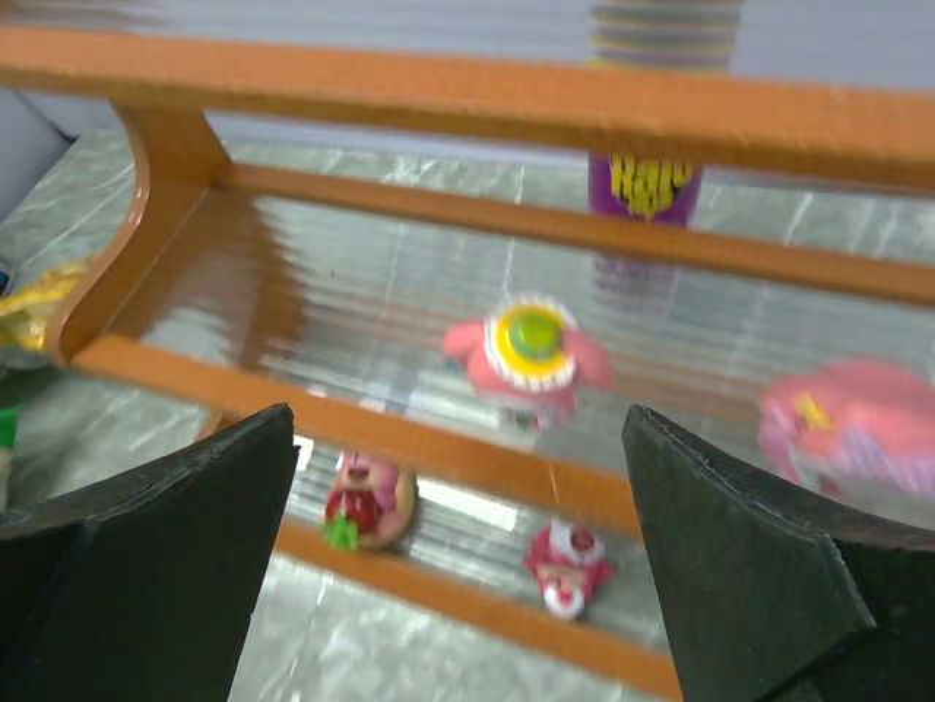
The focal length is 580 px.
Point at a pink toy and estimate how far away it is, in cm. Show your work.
Location: (528, 357)
Edge pixels: (485, 395), (573, 318)
Size in pixels = sqrt((573 - 485)^2 + (395 - 318)^2) = 117 px
Actual size ≈ 4.0 cm
Distance = focal length * actual size / size in pixels = 580 * 4.0 / 117 = 19.8 cm
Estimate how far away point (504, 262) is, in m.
0.277
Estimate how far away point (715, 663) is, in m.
0.092
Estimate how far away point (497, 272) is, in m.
0.275
